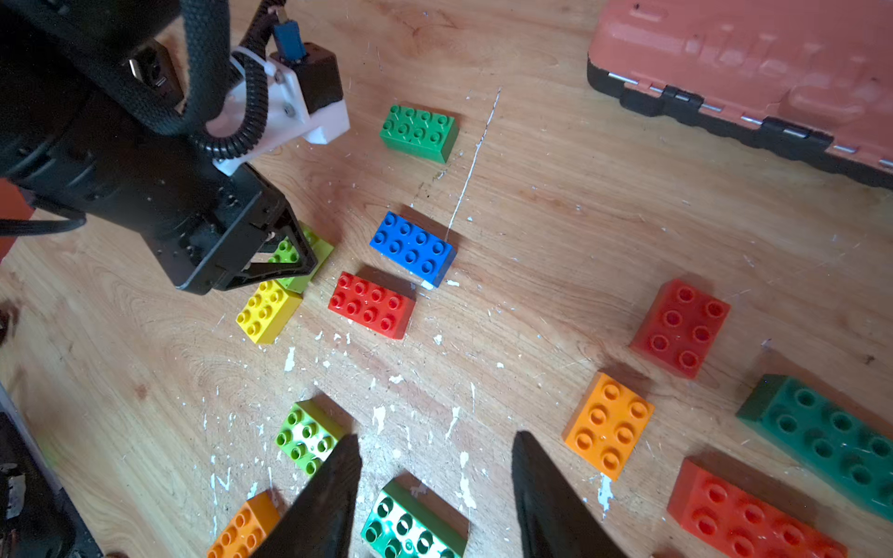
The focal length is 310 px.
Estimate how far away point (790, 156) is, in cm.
20.2
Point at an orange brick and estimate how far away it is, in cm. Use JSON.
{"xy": [608, 425], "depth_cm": 18.8}
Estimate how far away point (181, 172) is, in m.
0.160
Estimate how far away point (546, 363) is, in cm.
22.2
